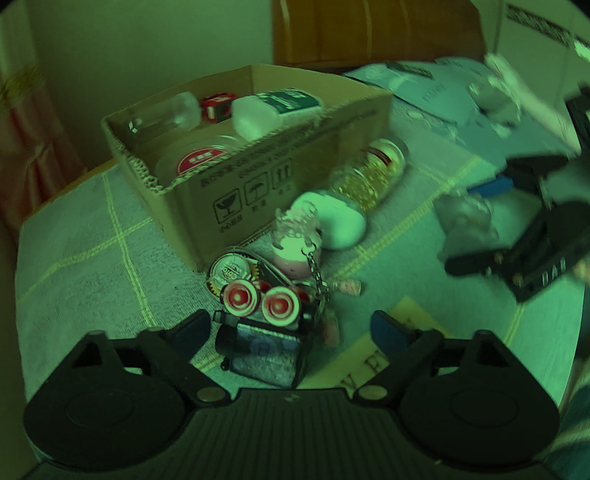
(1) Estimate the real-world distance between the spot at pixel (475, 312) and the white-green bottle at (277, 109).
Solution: 0.246 meters
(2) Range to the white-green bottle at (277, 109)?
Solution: 0.242 meters
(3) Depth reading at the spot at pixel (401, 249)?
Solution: 0.203 meters
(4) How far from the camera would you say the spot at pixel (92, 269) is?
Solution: 0.187 meters
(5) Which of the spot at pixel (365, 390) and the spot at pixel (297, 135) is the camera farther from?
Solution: the spot at pixel (297, 135)
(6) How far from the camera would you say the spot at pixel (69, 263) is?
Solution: 0.189 meters
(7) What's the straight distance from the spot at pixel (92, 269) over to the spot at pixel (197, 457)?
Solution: 0.211 meters
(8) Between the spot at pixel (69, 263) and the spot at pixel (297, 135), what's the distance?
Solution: 0.225 meters
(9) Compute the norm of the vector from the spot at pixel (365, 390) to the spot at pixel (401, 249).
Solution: 0.160 meters
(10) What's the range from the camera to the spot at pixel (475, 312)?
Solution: 0.162 meters
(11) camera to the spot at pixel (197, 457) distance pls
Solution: 0.040 meters
